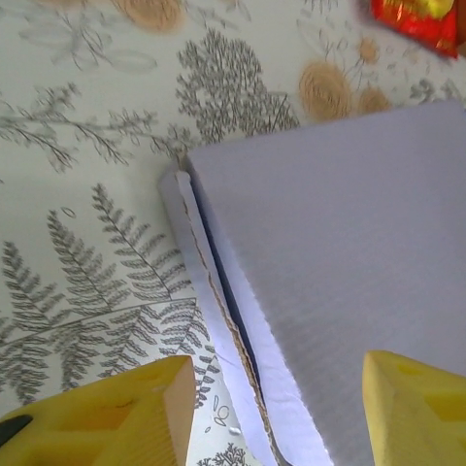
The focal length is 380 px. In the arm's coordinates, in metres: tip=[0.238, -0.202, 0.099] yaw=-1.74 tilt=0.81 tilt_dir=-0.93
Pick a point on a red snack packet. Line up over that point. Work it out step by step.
Red snack packet: pixel (408, 16)
Going straight down, the gripper lands at: (163, 330)
Offset right in the picture ≈ 0.156 m
Offset up in the picture ≈ 0.192 m
Picture right, in the arm's axes = (cos(yaw), sin(yaw)) = (cos(-1.74), sin(-1.74)) = (-0.168, -0.986)
Picture up, in the arm's axes = (-sin(yaw), cos(yaw)) = (0.986, -0.168)
Move = offset right * picture right + offset up * picture up = 0.156 * (-0.168, -0.986) + 0.192 * (0.986, -0.168) = (0.163, -0.186) m
Target = tip + move = (0.238, -0.202) + (0.163, -0.186) = (0.401, -0.388) m
Length of the move = sqrt(0.163^2 + (-0.186)^2) = 0.247 m
Lined up before moving (within 0.02 m)? 0.247 >= 0.02, so no
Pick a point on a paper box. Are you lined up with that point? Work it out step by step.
Paper box: pixel (376, 232)
Going straight down, the gripper lands at: (163, 330)
Offset right in the picture ≈ 0.078 m
Offset up in the picture ≈ 0.041 m
Picture right, in the arm's axes = (cos(yaw), sin(yaw)) = (cos(-1.74), sin(-1.74)) = (-0.168, -0.986)
Picture up, in the arm's axes = (-sin(yaw), cos(yaw)) = (0.986, -0.168)
Move = offset right * picture right + offset up * picture up = 0.078 * (-0.168, -0.986) + 0.041 * (0.986, -0.168) = (0.027, -0.084) m
Target = tip + move = (0.238, -0.202) + (0.027, -0.084) = (0.265, -0.286) m
Length of the move = sqrt(0.027^2 + (-0.084)^2) = 0.088 m
Lined up (within 0.02 m)? 0.088 >= 0.02, so no
